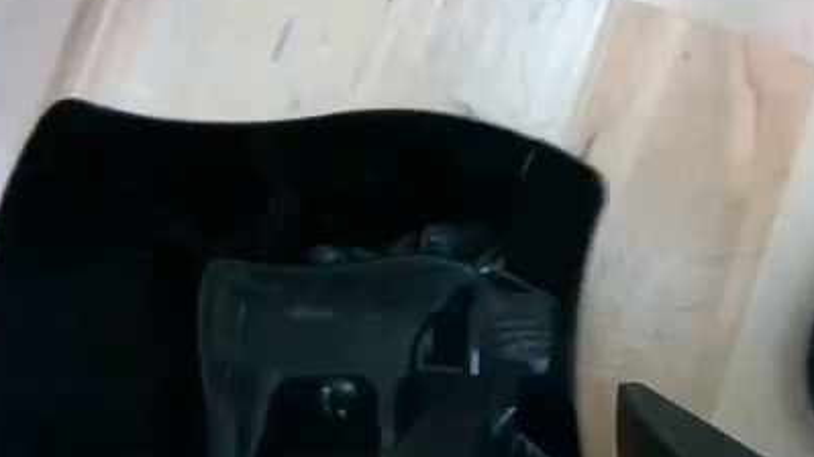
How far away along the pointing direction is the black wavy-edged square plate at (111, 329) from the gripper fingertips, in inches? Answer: Approximately 0.5 in.
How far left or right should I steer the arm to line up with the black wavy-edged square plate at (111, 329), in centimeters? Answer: Just about 8.1 cm to the left.
